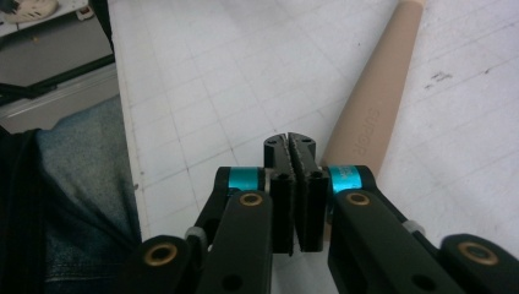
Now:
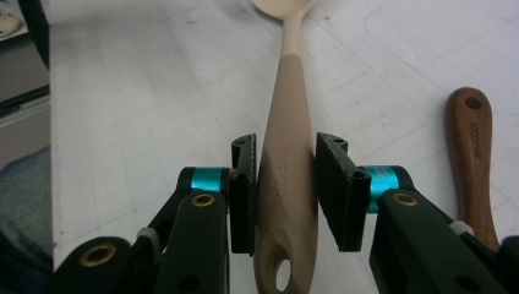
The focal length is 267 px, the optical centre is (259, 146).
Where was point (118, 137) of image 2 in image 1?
[197, 71]
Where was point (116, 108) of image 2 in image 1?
[191, 41]
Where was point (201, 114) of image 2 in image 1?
[299, 44]
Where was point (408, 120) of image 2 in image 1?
out of view
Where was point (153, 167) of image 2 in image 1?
[248, 101]
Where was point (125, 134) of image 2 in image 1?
[206, 67]
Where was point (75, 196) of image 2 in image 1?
[153, 133]
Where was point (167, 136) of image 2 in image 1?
[259, 68]
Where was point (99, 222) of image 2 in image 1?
[188, 162]
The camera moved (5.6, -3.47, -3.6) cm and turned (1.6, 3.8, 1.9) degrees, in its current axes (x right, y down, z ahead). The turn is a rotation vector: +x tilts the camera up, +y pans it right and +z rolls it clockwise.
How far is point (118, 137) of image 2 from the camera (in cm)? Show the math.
In image 1: (197, 71)
Lens distortion: small
With the camera's turn undone = (197, 71) rotated by (-1.6, -3.8, -1.9) degrees = (176, 80)
Shift in x = 176 − 118 = 58 px
Pixels from centre = 176 − 259 = -83 px
Depth = (focal length × move right − pixels from centre × move ahead) ÷ shift = (267 × 5.6 − (-83) × (-3.6)) ÷ 58 = (1495.2 − 298.8) ÷ 58 = 1196.4 ÷ 58 = 20.6 cm
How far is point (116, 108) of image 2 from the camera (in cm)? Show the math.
In image 1: (191, 41)
Lens distortion: small
With the camera's turn undone = (191, 41) rotated by (-1.6, -3.8, -1.9) degrees = (169, 50)
Shift in y = 50 − 108 = -58 px
Pixels from centre = 50 − 146 = -96 px
Depth = (focal length × move down − pixels from centre × move ahead) ÷ shift = (267 × (-3.47) − (-96) × (-3.6)) ÷ (-58) = (-926.49 − 345.6) ÷ (-58) = -1272.09 ÷ (-58) = 21.9 cm
